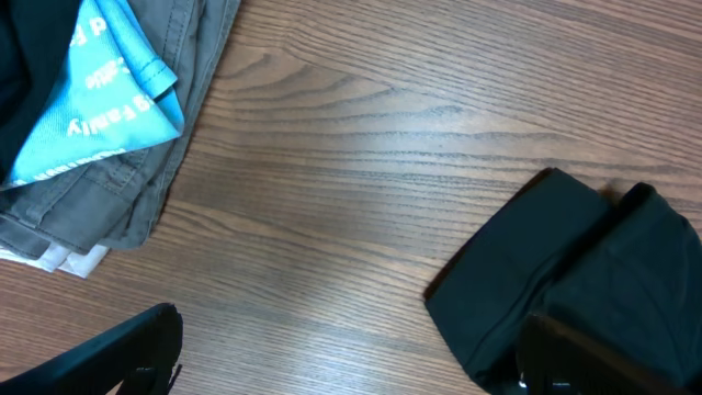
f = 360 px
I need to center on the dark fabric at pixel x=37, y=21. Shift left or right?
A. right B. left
B
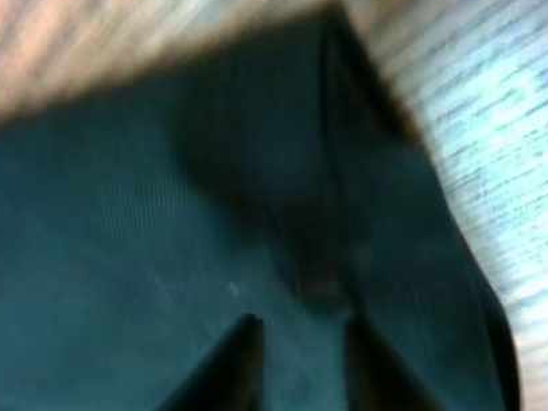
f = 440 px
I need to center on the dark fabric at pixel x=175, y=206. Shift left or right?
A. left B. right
A
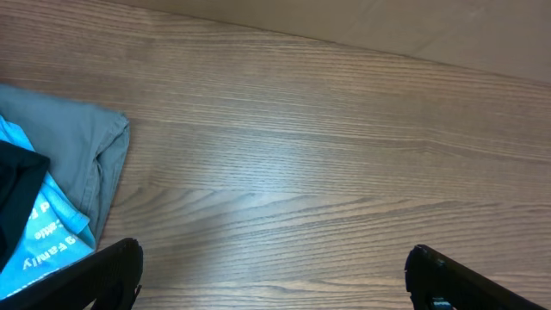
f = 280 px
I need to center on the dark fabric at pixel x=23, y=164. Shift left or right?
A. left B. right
A
